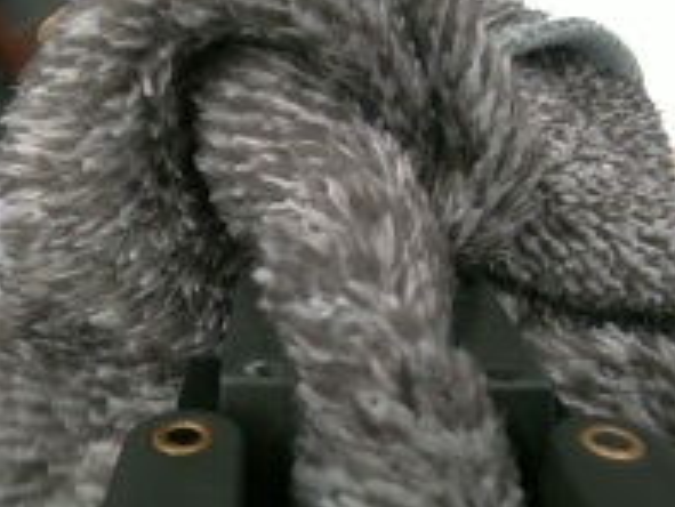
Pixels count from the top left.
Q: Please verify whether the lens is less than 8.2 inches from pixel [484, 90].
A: Yes.
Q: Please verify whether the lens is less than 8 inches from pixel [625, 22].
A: No.
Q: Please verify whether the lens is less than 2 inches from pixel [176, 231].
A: No.
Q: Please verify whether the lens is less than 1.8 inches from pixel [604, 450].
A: No.
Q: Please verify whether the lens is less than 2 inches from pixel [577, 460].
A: No.
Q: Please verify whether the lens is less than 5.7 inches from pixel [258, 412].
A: Yes.
